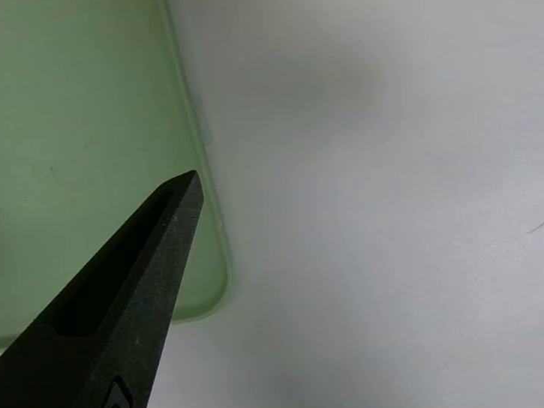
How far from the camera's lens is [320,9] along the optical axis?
29.2 centimetres

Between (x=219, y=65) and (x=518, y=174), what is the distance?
19.6 cm

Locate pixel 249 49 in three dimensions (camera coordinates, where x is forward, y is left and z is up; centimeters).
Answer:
(30.6, 1.3, 9.5)

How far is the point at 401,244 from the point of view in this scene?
0.993ft

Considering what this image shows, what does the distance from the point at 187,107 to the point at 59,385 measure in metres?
0.27

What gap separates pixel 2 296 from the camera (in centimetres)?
37.5

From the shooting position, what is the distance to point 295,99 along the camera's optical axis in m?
0.30

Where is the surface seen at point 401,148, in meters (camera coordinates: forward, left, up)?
(0.293, -0.080, 0.035)

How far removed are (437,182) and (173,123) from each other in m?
0.17

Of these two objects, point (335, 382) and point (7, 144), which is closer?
point (335, 382)

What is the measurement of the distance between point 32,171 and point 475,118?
0.954 ft

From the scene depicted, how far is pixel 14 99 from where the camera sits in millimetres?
346

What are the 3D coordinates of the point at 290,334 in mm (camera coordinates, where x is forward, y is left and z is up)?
(331, -14, -88)

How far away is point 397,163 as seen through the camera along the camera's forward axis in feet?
0.97

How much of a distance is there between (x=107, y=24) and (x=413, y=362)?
0.961ft

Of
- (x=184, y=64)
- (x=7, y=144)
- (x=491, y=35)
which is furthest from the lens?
(x=7, y=144)

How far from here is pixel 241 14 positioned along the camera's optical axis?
0.30 meters

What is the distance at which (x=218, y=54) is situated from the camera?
0.31 m

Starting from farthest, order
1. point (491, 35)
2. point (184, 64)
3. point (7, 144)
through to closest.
point (7, 144) > point (184, 64) > point (491, 35)

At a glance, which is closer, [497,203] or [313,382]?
[497,203]

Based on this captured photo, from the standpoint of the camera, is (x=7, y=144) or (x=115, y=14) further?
(x=7, y=144)

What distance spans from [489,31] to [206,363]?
0.934ft

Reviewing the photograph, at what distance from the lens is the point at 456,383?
309mm
